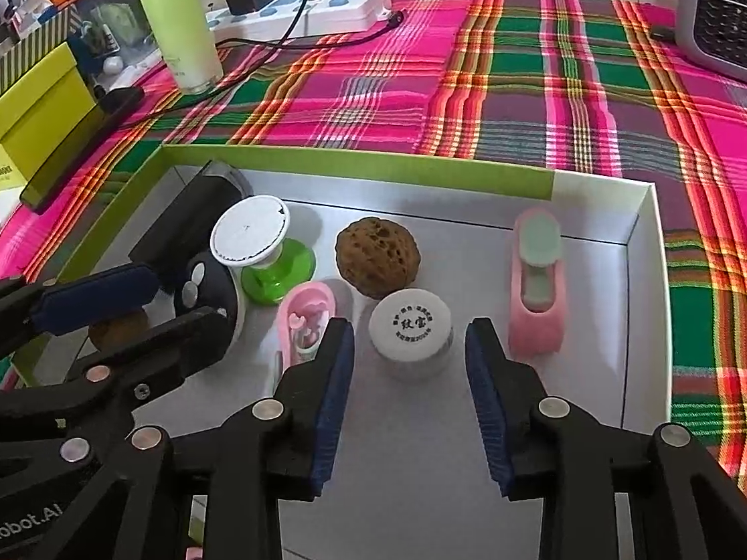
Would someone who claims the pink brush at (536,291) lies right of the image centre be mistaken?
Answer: no
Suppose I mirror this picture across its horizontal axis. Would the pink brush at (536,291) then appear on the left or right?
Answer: right
